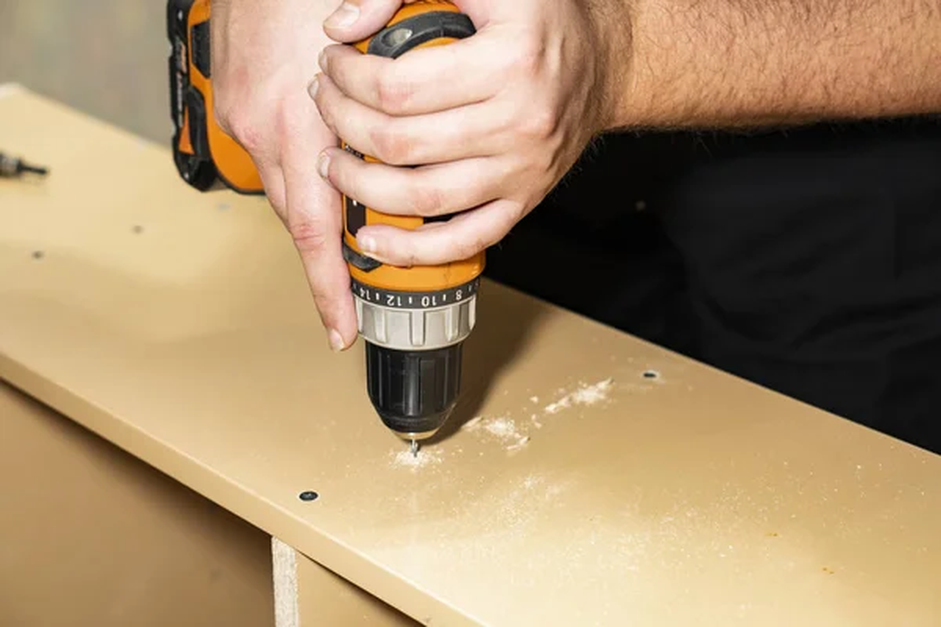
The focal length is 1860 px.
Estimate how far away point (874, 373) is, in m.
1.13
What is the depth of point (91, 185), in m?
1.25
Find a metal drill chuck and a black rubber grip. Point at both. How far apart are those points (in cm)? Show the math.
Metal drill chuck: at (414, 353), depth ~ 85.8 cm
Black rubber grip: at (419, 33), depth ~ 79.8 cm
Offset in the image plane ~ 13.9 cm
Depth offset = 85.8 - 79.8 = 6.0 cm
Total distance = sqrt(offset in the image plane**2 + depth offset**2) = sqrt(13.9**2 + 6.0**2) = 15.1 cm
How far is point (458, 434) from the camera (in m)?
0.94
